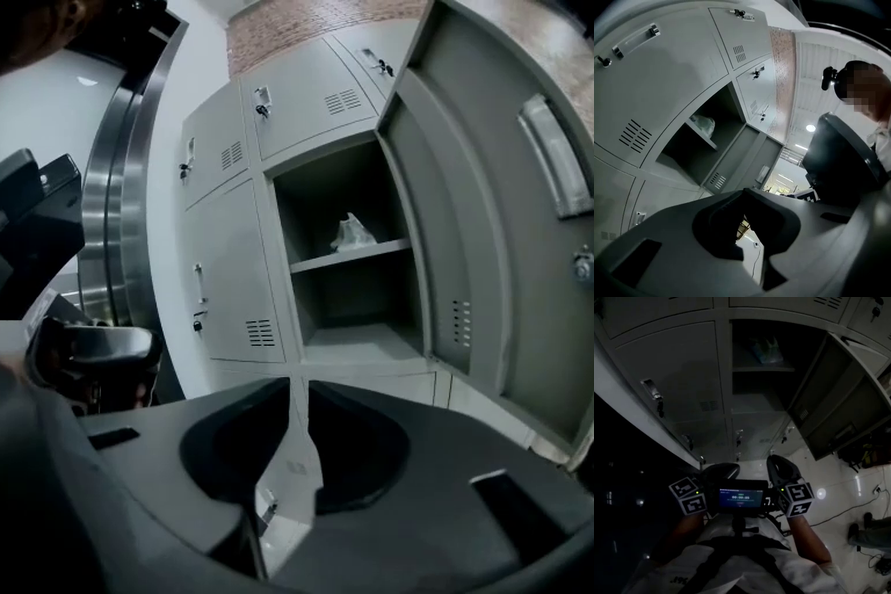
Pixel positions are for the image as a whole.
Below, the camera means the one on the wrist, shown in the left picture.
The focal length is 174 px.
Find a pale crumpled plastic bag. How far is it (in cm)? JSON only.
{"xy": [352, 230], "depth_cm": 35.8}
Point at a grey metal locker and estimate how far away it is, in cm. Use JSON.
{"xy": [333, 303], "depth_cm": 73.2}
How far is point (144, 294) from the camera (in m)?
0.362
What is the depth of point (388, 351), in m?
0.324
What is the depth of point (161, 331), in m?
0.393
